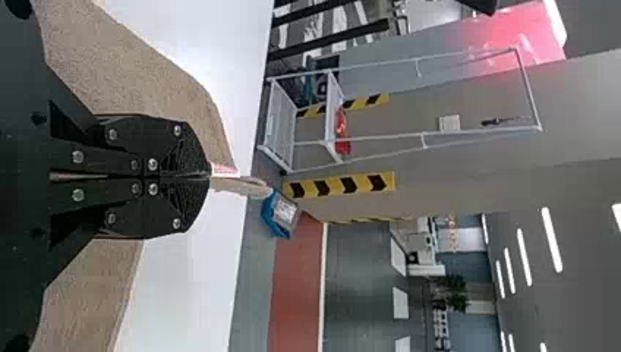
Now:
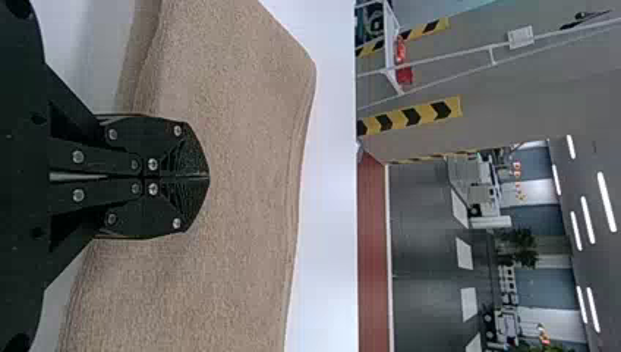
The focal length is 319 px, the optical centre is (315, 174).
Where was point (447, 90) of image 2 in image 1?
[383, 165]
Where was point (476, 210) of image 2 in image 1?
[414, 257]
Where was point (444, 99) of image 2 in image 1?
[380, 172]
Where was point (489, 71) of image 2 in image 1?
[422, 153]
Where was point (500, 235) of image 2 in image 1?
[435, 281]
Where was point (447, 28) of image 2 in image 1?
[387, 103]
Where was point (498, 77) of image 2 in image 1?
[429, 158]
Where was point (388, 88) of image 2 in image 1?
[327, 156]
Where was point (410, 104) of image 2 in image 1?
[348, 173]
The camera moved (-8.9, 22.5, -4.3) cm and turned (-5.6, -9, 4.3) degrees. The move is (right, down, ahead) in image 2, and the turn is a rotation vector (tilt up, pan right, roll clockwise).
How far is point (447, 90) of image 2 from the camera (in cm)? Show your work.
Match in image 1: (383, 165)
Lens distortion: small
Corrected for the turn = (383, 165) rotated by (5.6, 9, -4.3) degrees = (436, 125)
Shift in y = 125 - 90 = 35 px
Pixels from centre = 125 - 174 = -49 px
Depth = (focal length * move down - pixels from centre * move ahead) / shift = (319 * 22.5 - (-49) * (-4.3)) / 35 = (7177.5 - 210.7) / 35 = 6966.8 / 35 = 199.1 cm
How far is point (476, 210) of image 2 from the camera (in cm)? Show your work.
Match in image 1: (414, 257)
Lens distortion: small
Corrected for the turn = (414, 257) rotated by (5.6, 9, -4.3) degrees = (475, 219)
Shift in y = 219 - 210 = 9 px, too small to triangulate
Depth by eye ≈ 833.5 cm
